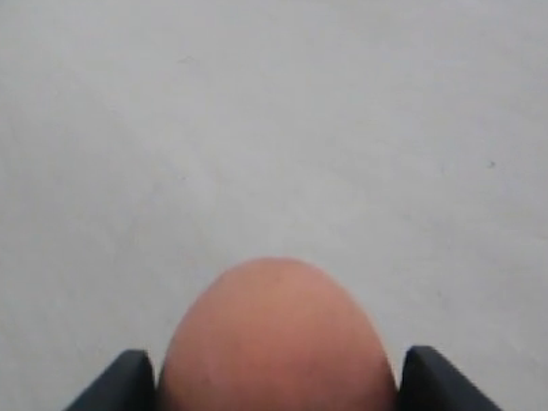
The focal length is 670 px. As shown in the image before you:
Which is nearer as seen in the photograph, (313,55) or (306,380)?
(306,380)

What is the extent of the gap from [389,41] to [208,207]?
16.3cm

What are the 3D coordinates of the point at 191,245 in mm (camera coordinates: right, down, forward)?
(-30, 15, 246)

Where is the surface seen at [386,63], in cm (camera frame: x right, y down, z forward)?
(5.8, -7.3, 34.7)

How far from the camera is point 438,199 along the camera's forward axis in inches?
9.94

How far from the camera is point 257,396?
0.093 m

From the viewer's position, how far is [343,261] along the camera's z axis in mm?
230

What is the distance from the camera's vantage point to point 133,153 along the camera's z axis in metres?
0.302

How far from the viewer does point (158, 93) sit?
0.347 m

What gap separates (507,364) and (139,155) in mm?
180

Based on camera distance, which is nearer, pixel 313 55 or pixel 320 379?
pixel 320 379

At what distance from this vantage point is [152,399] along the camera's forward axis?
0.370ft

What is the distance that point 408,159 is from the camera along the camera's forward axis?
0.275 m

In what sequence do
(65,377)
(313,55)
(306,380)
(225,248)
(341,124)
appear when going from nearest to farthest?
(306,380)
(65,377)
(225,248)
(341,124)
(313,55)

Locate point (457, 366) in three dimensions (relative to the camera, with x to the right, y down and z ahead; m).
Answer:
(0.052, 0.046, 0.190)

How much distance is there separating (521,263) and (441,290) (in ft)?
0.097

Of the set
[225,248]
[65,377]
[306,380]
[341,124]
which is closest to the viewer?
[306,380]

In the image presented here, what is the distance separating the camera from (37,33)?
1.409 ft

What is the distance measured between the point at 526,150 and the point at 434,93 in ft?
0.198

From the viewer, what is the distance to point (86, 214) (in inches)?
10.54

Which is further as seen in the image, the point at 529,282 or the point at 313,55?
the point at 313,55

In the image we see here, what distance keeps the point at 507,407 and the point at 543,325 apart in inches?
1.29

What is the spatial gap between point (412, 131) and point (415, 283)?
0.095 m
